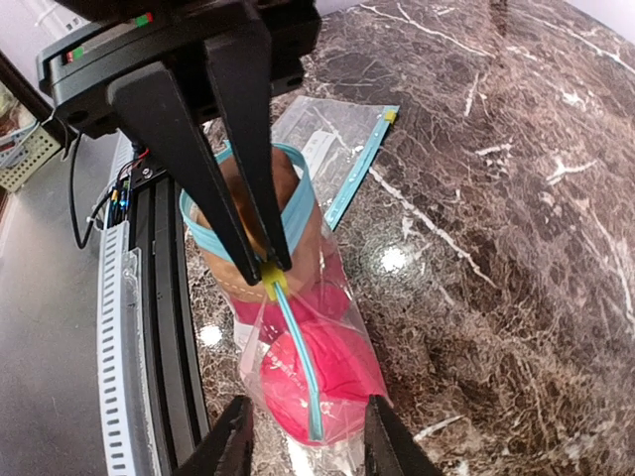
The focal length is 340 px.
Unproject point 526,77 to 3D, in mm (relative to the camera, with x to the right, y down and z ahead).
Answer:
(258, -191, 315)

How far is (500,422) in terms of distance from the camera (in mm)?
177

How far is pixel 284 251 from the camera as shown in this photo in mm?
113

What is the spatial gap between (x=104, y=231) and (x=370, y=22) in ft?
1.64

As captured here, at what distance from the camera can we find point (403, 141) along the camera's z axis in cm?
31.7

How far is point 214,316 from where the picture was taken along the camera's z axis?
281 millimetres

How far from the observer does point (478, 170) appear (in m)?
0.28

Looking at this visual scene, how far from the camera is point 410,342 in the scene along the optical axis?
0.23 meters

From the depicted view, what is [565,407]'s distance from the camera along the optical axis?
165 millimetres

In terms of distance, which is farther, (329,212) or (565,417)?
(329,212)

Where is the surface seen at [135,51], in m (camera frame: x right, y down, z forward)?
(-0.051, -0.055, 0.081)

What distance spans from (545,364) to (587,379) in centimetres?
3.8

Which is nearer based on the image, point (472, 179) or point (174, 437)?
point (174, 437)

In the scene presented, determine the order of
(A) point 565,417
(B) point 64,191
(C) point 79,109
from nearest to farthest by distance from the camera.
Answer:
(C) point 79,109 < (A) point 565,417 < (B) point 64,191

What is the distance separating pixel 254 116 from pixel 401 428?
9.4 centimetres

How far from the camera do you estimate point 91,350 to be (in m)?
0.30

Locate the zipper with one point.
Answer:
(298, 347)

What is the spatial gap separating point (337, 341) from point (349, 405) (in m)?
0.03
